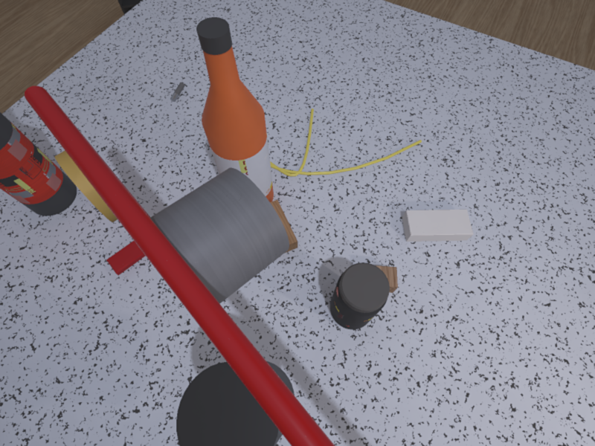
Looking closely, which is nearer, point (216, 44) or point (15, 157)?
point (216, 44)

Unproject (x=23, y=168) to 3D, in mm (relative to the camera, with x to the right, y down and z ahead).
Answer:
(-377, -75, 483)

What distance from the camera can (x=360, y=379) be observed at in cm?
46.7

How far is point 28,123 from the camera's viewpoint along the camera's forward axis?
2.161ft

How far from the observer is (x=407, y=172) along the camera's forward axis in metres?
0.61

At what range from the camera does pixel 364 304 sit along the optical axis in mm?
391

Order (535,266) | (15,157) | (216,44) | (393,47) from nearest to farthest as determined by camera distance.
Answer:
(216,44) < (15,157) < (535,266) < (393,47)

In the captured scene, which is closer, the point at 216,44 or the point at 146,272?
the point at 216,44

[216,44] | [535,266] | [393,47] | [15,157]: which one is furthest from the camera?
[393,47]

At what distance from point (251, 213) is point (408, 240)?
0.35m

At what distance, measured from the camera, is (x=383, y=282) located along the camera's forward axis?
40.2 cm

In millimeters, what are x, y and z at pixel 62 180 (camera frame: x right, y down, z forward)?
(-372, -68, 554)

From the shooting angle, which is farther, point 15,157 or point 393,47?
point 393,47

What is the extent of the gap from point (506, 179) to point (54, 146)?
803 millimetres

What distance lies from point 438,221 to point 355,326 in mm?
211

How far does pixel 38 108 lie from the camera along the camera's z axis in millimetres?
278

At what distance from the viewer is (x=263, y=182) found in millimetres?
509

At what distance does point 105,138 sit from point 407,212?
1.809 feet

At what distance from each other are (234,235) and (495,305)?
43.3 cm

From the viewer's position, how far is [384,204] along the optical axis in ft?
1.92

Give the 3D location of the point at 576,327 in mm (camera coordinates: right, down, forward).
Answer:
(395, 148, 497)

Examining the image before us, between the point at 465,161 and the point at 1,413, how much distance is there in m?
0.78

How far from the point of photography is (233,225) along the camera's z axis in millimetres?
260
